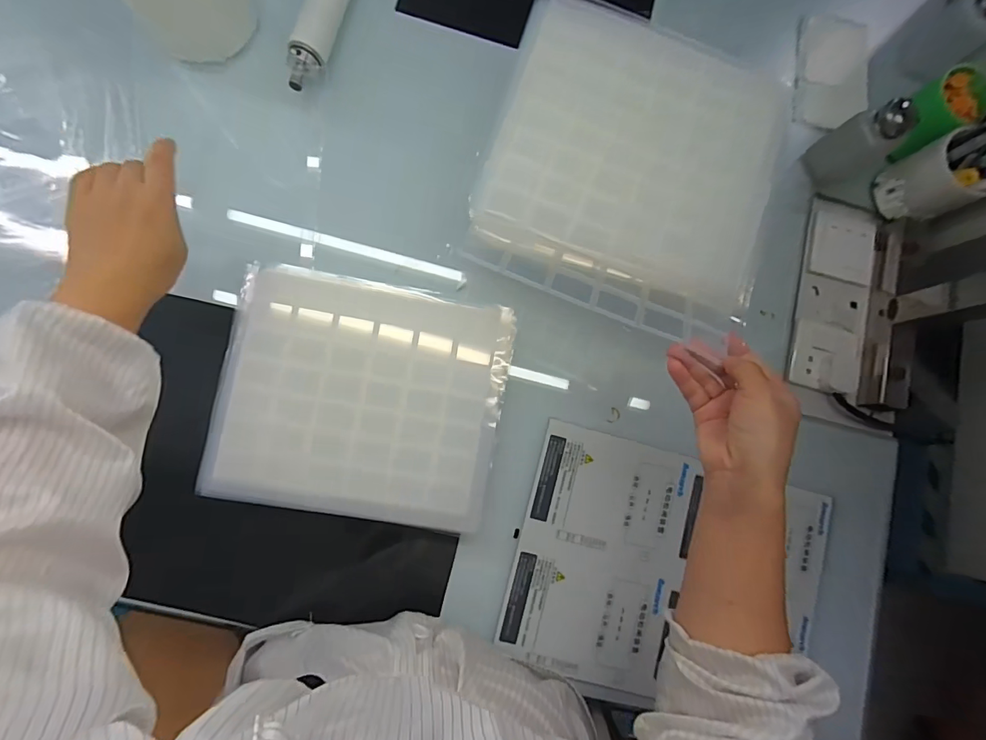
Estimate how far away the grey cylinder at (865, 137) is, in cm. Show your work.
Edges: (806, 173), (916, 112)
Actual size ≈ 15.9 cm
Apparent size = √((916 - 806)² + (173 - 112)²) = 126 px
Focal length ≈ 450 px
Distance from the camera = focal length × actual size / apparent size = 450 × 15.9 / 126 = 56.8 cm
